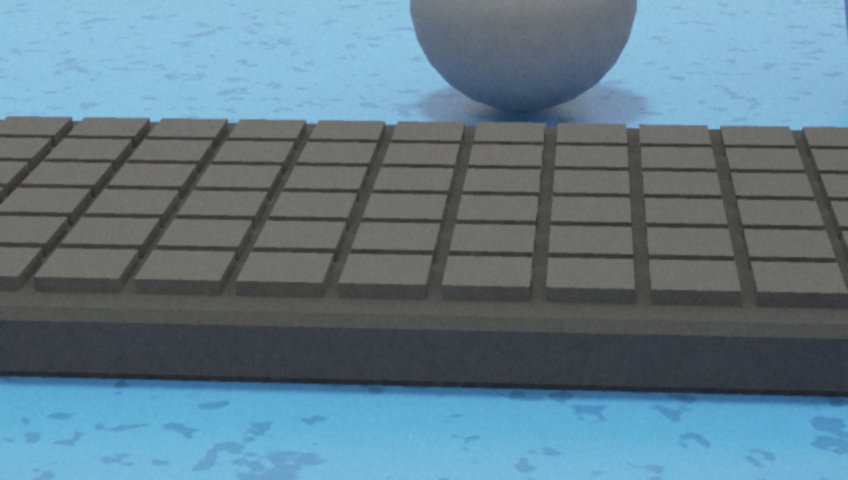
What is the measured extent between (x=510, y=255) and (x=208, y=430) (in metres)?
0.07

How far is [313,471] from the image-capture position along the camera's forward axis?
0.31 meters

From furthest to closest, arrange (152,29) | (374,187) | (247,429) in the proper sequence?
1. (152,29)
2. (374,187)
3. (247,429)

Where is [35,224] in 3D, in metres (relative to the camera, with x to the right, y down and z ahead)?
(-0.078, -0.003, 0.383)

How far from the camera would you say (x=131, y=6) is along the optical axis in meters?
0.66

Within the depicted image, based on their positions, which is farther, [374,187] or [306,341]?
[374,187]

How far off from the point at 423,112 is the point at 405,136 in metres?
0.09

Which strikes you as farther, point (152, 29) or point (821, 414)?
point (152, 29)

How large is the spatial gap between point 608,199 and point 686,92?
156 mm

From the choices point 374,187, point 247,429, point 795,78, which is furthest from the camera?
point 795,78

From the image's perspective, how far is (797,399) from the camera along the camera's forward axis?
0.34m

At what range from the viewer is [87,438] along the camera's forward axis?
12.88 inches

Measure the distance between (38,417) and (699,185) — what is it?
149mm

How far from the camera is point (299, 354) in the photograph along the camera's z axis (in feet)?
1.13

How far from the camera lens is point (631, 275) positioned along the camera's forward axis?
0.35m

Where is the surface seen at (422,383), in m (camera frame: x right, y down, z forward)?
(0.000, 0.026, 0.345)

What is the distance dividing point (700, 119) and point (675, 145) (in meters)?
0.09

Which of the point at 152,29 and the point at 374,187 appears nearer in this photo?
the point at 374,187

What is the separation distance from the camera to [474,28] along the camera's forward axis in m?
0.49

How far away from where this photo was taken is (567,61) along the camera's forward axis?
498mm

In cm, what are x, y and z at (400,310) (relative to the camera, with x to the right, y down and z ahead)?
(-0.4, 1.3, 34.4)

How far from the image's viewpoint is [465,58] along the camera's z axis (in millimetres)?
500

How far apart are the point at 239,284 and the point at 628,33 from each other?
194mm
